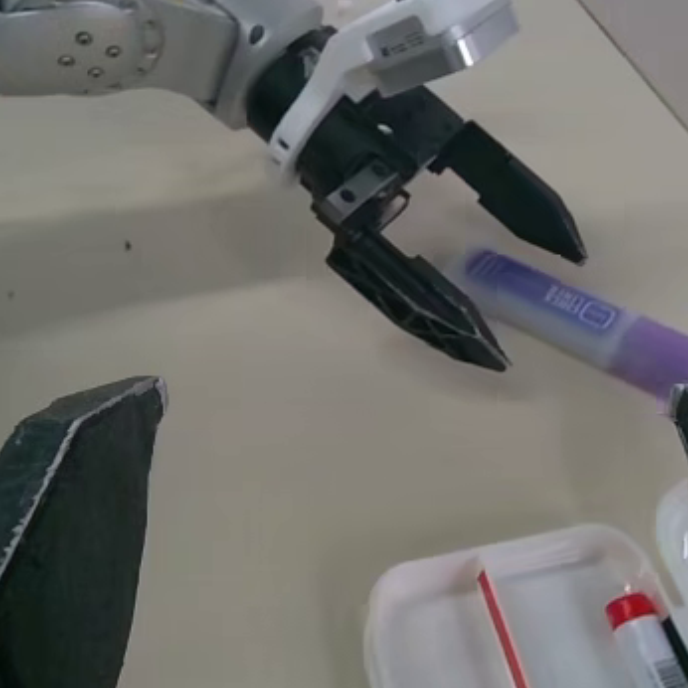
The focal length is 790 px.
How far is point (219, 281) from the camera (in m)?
0.34
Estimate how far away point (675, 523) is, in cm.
23.8
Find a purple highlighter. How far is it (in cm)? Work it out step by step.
Position in the image: (615, 339)
Edges: (574, 353), (598, 298)
Apparent span = √((598 − 574)² + (353 − 298)²) = 60 px
Actual span ≈ 2.4 cm
Depth = focal length × actual span / apparent span = 790 × 2.4 / 60 = 31.6 cm
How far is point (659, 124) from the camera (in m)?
0.42
